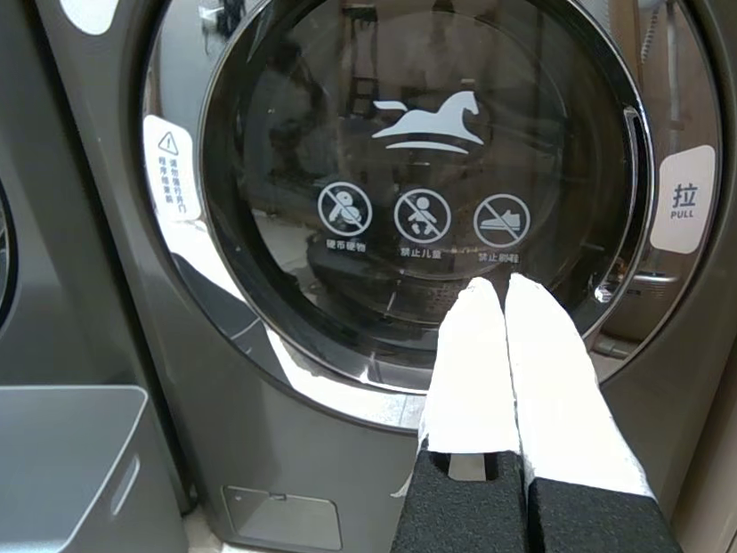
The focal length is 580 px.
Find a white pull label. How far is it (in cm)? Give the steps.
Pixel: (687, 170)
Endpoints: (677, 252), (690, 148)
Apparent size = sqrt((690 - 677)^2 + (252 - 148)^2) = 105 px
True size ≈ 9.4 cm
Depth = focal length * true size / apparent size = 580 * 9.4 / 105 = 51.9 cm
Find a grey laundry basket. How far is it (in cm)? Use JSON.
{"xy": [35, 541], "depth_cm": 86.4}
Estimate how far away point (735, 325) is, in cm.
61.5
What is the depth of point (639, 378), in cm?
63.2
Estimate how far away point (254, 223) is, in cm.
56.9
